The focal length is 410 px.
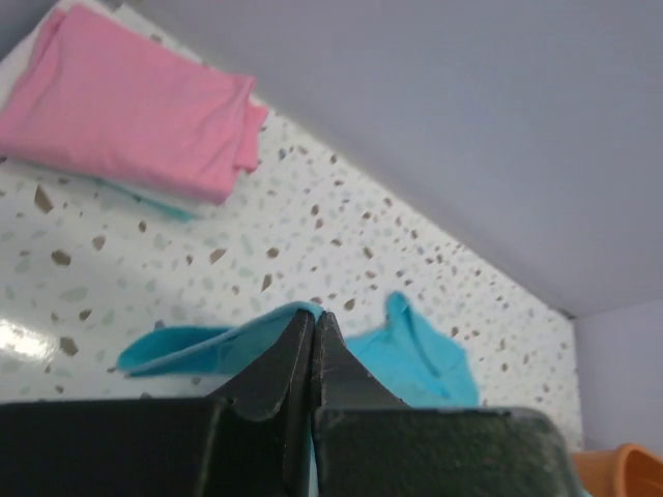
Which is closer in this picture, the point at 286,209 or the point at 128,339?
the point at 128,339

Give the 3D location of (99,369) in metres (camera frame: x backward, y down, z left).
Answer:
(-0.398, 0.117, 0.237)

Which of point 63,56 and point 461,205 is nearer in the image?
point 63,56

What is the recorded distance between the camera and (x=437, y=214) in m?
0.802

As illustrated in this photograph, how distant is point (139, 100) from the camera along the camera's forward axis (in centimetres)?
44.8

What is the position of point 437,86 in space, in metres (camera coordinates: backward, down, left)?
(-0.598, -0.246, -0.148)

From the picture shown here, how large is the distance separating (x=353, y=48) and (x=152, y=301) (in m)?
0.441

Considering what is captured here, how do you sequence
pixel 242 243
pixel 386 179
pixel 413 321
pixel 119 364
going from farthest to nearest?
pixel 386 179 > pixel 413 321 > pixel 242 243 > pixel 119 364

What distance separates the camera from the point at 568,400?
84.4 cm

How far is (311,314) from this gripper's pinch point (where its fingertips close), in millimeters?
13

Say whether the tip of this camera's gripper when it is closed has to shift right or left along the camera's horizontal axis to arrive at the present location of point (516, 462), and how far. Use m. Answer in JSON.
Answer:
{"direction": "right", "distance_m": 0.022}

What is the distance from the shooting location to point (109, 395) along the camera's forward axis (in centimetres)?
39.5

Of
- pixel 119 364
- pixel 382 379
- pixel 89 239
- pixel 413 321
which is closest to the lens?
pixel 119 364

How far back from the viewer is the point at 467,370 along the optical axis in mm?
697

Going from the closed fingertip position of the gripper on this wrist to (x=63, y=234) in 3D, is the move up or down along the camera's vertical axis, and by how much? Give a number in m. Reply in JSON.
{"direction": "up", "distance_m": 0.043}

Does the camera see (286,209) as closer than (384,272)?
Yes

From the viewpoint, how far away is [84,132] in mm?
404

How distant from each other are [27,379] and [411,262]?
0.555 meters

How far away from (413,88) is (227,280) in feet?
1.292

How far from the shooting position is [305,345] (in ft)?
0.352

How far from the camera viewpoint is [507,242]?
0.838m

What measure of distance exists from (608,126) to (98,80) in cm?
67.3

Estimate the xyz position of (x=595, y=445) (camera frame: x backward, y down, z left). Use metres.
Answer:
(-0.821, 0.399, -0.529)

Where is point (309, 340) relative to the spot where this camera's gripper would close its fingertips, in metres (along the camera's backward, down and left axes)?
(0.035, 0.000, 0.000)

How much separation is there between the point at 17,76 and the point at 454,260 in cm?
70.2

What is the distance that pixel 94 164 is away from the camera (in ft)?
1.323

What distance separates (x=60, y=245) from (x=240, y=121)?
0.802 ft
